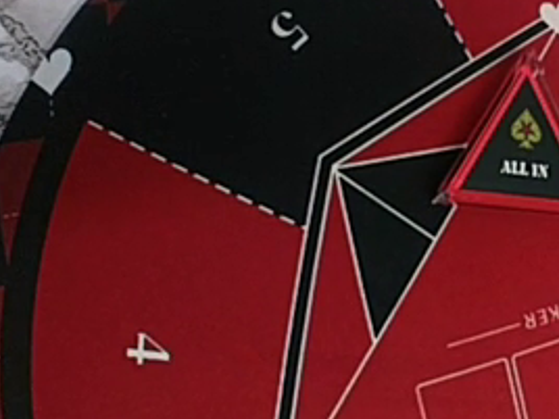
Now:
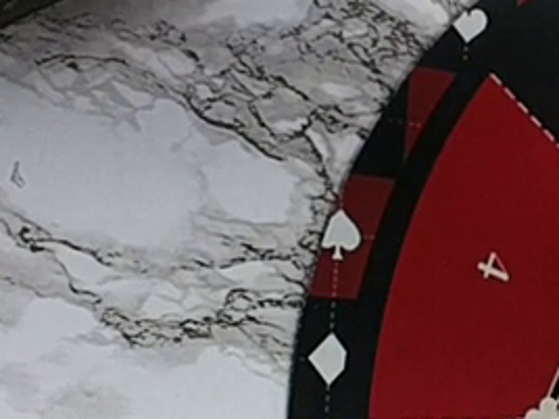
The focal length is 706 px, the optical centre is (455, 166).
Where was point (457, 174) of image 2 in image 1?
[73, 255]
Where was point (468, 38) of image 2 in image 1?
[52, 89]
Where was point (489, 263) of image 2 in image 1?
[139, 347]
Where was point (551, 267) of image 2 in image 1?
[224, 327]
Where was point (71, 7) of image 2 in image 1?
out of view
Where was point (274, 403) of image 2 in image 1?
out of view
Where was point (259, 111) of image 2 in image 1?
out of view
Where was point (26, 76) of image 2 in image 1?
out of view
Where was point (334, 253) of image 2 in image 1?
out of view
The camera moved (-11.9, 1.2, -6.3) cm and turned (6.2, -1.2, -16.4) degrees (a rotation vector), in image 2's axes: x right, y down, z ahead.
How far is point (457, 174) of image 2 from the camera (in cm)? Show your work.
In image 1: (73, 255)
Lens distortion: too large to triangulate
Estimated depth ≈ 25.5 cm
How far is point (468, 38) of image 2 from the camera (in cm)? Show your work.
In image 1: (52, 89)
Lens distortion: too large to triangulate
Estimated depth ≈ 26.6 cm
